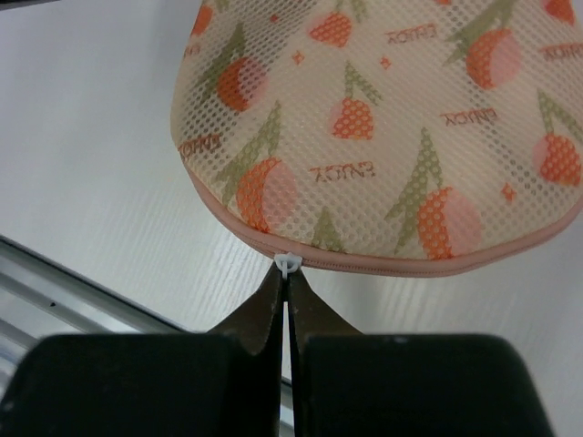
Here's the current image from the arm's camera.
Can you tell me whether the laundry bag seen at <392, 137> or the point at <24, 200> is closer to the camera?
[a] the laundry bag seen at <392, 137>
[b] the point at <24, 200>
=> a
Need to know the nearer one: the point at <447, 139> or the point at <125, 78>.
[a] the point at <447, 139>
[b] the point at <125, 78>
=> a
Distance of the point at <320, 95> from the lens?
[a] 143 millimeters
[b] 45 millimeters
[c] 80 millimeters
[d] 25 millimeters
=> a
In terms of depth, which comes first from the camera: the point at <369, 217> or the point at <160, 276>?
[a] the point at <160, 276>
[b] the point at <369, 217>
=> b
